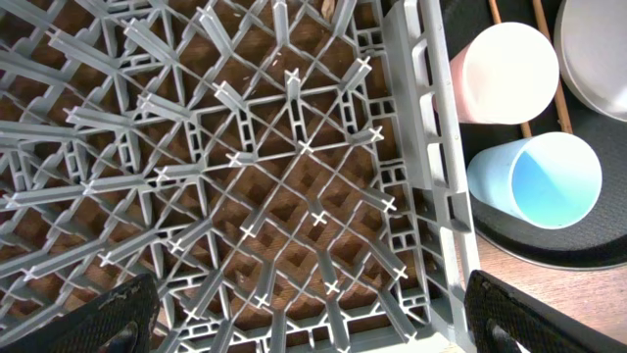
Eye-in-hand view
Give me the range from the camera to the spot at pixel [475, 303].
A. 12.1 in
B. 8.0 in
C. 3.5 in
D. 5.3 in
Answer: C
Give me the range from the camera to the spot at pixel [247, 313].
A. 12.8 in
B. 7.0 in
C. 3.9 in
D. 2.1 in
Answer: A
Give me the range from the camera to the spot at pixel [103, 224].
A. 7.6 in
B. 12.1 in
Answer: B
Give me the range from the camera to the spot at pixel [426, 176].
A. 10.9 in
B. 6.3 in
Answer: A
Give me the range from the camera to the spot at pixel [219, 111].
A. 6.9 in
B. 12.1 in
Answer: B
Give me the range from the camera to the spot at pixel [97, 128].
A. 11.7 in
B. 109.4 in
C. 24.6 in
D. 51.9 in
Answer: A
